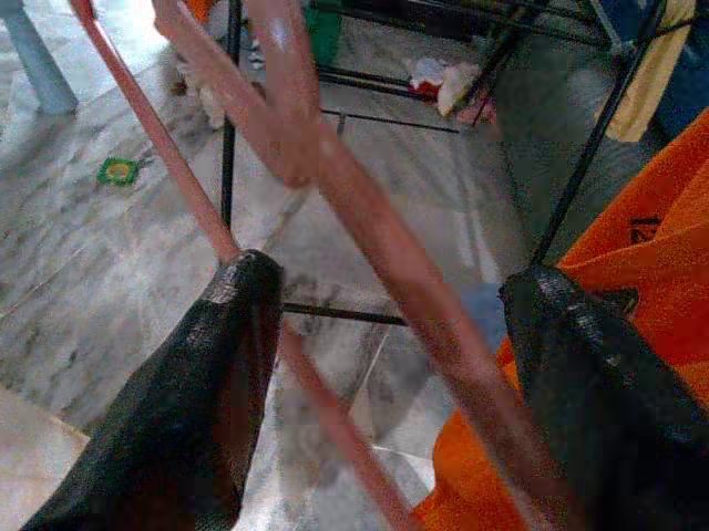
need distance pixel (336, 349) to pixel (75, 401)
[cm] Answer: 41.7 centimeters.
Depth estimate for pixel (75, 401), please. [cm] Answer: 68.4 centimeters.
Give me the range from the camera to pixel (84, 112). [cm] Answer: 102.3 centimeters.
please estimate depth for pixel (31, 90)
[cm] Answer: 102.9 centimeters.
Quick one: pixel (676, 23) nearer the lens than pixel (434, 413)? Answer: Yep.
